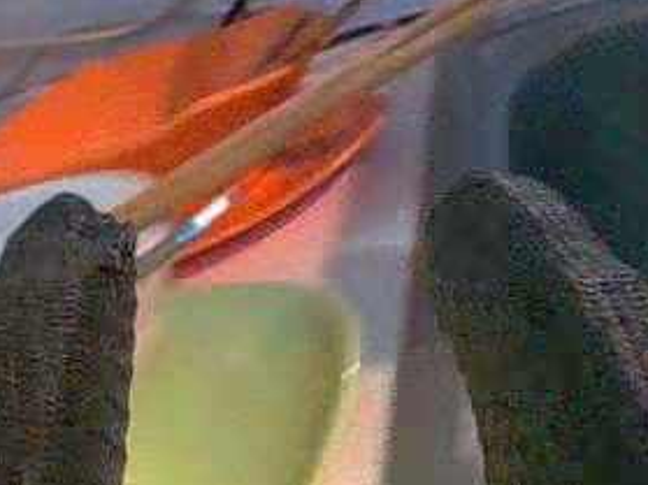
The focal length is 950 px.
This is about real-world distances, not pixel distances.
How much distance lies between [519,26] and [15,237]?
460 mm

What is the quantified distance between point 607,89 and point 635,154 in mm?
37

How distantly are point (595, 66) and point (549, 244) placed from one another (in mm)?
423

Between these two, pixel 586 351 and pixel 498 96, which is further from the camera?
pixel 498 96

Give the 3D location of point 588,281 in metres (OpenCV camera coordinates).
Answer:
(0.021, 0.003, 0.076)

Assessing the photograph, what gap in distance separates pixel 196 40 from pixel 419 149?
0.491 feet

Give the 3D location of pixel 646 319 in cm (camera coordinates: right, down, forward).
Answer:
(2.4, 0.6, 7.3)

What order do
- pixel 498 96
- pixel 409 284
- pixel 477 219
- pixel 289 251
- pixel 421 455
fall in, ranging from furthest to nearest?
pixel 498 96 > pixel 289 251 > pixel 409 284 > pixel 421 455 > pixel 477 219

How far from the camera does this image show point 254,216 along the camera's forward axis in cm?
37.7

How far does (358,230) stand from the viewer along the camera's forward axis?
0.35 meters

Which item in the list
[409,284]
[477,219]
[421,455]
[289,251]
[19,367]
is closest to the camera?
[19,367]

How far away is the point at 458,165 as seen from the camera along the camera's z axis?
14.93 inches

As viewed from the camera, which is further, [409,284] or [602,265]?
[409,284]

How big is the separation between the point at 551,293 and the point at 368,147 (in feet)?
1.17

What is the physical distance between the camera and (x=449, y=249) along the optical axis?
0.10m

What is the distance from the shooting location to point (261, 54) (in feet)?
1.52

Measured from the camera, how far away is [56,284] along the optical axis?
7.9 cm

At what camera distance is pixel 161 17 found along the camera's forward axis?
1.990ft

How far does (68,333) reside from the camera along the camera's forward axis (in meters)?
0.07

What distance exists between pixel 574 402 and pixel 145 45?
58.0 centimetres

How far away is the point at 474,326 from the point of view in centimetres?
9.2

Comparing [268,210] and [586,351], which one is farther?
[268,210]

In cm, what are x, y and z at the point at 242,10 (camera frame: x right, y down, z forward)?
(-5.2, -14.8, 58.7)
